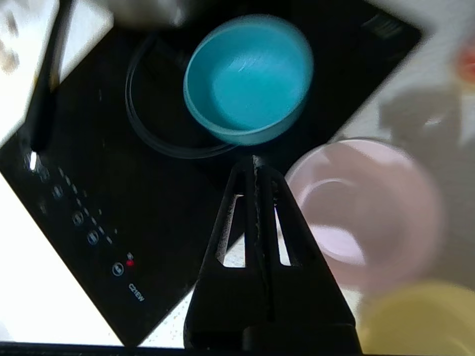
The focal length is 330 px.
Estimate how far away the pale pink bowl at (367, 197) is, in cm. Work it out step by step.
Real span ≈ 13.1 cm
Edge pixels: (340, 141), (409, 280)
Apparent span = sqrt((409 - 340)^2 + (280 - 141)^2) = 155 px
Distance from the camera = focal length * real span / apparent span = 330 * 13.1 / 155 = 27.9 cm
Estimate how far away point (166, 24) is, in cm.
37.6
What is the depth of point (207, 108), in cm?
32.2
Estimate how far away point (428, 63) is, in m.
0.308
